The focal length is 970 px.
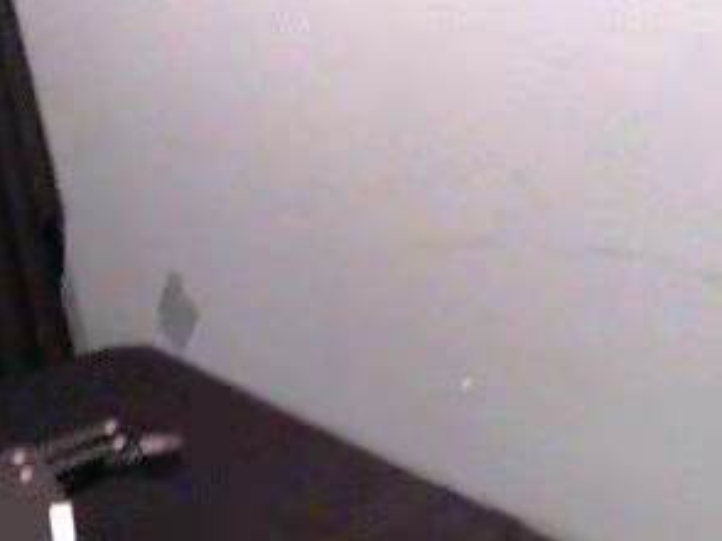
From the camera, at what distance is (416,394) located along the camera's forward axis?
0.624 metres

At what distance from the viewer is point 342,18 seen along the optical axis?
0.580 metres

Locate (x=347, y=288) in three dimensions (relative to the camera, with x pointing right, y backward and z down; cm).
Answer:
(-1.0, -64.9, 1.3)

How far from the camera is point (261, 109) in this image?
26.16 inches

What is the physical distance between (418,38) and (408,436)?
0.258 metres

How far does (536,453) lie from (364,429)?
0.152 m

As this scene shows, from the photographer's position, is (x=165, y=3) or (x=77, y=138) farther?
(x=77, y=138)

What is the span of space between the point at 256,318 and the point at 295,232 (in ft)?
0.323

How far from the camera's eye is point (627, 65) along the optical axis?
45.2 cm

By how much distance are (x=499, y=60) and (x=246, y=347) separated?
0.351 meters

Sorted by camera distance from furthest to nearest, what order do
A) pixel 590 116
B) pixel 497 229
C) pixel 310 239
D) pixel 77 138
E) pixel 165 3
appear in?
pixel 77 138
pixel 165 3
pixel 310 239
pixel 497 229
pixel 590 116

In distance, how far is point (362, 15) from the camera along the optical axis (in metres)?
0.567

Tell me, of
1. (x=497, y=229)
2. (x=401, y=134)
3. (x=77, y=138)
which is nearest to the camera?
(x=497, y=229)

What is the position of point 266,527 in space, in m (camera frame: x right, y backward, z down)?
(-0.059, -0.589, 0.159)

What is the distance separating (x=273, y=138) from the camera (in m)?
0.661

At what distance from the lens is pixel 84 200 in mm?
915

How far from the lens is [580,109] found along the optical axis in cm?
47.5

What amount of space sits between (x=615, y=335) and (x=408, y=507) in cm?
18.1

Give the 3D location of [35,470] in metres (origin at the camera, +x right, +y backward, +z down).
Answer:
(-0.132, -0.379, 0.081)

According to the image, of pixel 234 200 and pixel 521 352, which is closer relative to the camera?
pixel 521 352

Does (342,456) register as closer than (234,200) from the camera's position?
Yes

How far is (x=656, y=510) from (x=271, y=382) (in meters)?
0.332

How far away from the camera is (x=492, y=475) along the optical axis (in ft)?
1.944
